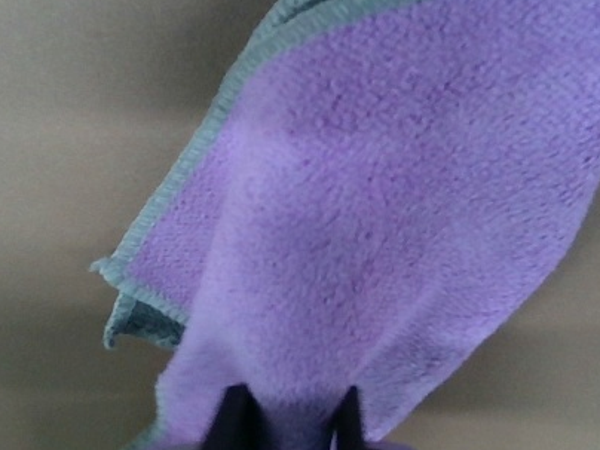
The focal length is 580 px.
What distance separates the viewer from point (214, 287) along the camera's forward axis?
0.134 meters

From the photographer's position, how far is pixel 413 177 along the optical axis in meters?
0.121

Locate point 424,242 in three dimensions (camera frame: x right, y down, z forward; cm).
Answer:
(2.8, 0.4, 12.8)

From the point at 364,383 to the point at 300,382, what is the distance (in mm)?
24

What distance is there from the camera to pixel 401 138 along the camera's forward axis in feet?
0.384

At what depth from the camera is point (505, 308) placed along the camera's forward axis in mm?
140

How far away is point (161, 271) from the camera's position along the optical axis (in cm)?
16.7

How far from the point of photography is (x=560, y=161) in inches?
4.69

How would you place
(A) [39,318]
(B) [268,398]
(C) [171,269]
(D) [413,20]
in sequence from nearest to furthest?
(D) [413,20] < (B) [268,398] < (C) [171,269] < (A) [39,318]

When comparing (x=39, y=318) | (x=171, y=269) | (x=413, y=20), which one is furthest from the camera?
(x=39, y=318)

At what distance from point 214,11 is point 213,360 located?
3.43 inches

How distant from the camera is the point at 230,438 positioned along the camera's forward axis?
13.5cm

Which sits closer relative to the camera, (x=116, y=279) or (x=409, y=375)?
(x=409, y=375)

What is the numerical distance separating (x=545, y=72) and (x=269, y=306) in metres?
0.075

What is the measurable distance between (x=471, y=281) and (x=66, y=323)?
0.130m

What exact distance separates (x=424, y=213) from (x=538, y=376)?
0.078 m

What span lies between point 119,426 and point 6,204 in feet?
0.284

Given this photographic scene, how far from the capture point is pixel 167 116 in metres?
0.153

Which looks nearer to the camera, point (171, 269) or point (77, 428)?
point (171, 269)

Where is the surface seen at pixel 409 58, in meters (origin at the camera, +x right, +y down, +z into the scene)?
(0.022, -0.033, 0.112)

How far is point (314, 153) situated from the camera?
0.379 ft

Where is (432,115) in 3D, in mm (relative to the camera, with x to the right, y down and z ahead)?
(27, -22, 116)

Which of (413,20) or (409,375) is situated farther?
(409,375)
